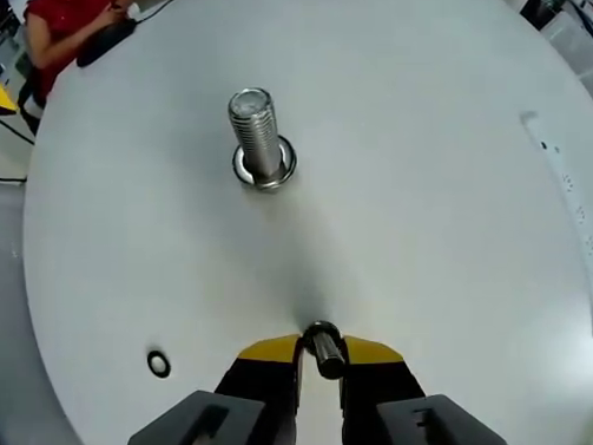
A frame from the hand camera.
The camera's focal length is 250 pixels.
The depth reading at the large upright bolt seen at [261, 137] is 10.6 centimetres.
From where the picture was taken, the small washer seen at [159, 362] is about 12.7 centimetres away.
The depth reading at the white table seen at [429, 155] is 15.9 centimetres.
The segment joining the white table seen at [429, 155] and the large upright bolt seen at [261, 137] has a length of 12.5 centimetres.
